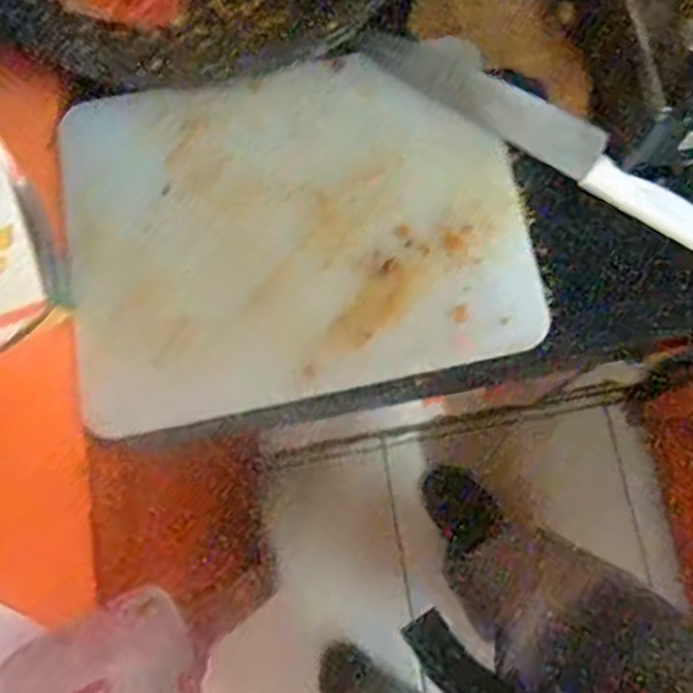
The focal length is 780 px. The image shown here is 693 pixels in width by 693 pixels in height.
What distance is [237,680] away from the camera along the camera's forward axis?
1266 mm

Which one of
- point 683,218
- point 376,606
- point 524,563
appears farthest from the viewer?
point 376,606

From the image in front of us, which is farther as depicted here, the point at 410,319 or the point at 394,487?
the point at 394,487

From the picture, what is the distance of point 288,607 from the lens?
4.318 ft

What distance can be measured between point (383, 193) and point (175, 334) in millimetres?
200

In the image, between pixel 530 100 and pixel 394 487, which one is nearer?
pixel 530 100

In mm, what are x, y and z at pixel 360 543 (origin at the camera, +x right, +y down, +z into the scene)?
(28, 325, 1367)

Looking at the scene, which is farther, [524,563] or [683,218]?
[524,563]

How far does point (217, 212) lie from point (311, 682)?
91.2 cm

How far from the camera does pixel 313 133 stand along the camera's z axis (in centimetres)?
64.1

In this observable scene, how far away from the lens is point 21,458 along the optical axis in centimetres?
72.0

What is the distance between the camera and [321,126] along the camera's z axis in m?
0.64

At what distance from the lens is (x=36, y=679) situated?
0.31 metres

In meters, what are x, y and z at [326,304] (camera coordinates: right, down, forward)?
(-0.015, -0.035, 0.623)

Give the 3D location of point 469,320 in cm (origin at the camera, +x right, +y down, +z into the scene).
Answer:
(9.7, -2.1, 60.4)

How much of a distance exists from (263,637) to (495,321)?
866 millimetres

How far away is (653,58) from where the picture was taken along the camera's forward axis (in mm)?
654

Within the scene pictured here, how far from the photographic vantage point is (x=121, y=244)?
0.64m

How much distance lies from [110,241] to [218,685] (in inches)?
32.84

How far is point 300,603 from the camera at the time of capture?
4.341ft

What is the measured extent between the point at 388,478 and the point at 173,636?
1.06m

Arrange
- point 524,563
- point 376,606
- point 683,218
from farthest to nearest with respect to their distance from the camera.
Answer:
point 376,606 > point 524,563 > point 683,218

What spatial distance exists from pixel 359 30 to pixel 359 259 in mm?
204
